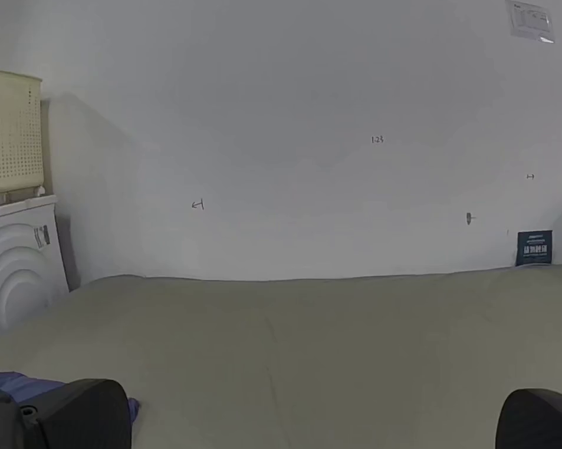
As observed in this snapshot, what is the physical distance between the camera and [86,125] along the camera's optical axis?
3.924 feet

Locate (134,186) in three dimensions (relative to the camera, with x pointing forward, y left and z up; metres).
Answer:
(1.208, 0.561, 0.146)

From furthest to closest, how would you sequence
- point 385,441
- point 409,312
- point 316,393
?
point 409,312 → point 316,393 → point 385,441

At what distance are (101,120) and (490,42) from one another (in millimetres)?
1516

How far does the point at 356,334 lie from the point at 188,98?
0.958m

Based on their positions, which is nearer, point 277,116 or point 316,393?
point 316,393

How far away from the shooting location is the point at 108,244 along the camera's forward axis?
1.265 meters

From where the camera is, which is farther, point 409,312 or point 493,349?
point 409,312

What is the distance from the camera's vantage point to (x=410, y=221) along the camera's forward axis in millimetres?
1098

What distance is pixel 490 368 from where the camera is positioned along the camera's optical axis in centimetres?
49.7

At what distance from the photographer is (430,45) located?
98.9 cm

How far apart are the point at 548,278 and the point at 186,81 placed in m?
1.430

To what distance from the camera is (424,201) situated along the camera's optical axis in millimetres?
1081

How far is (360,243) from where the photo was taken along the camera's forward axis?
3.711ft

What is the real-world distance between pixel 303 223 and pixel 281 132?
320 millimetres

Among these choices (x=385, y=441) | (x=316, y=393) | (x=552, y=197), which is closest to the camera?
(x=385, y=441)

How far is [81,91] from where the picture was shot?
117.5 centimetres

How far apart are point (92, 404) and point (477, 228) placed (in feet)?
4.117

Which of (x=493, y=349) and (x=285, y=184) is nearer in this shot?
(x=493, y=349)

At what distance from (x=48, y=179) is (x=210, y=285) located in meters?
0.889

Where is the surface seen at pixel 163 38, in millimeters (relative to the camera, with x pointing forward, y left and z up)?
(1099, 458, 697)

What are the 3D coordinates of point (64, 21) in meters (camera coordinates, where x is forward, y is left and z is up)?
(1.129, 0.992, 0.902)

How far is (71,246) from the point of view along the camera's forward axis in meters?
1.297
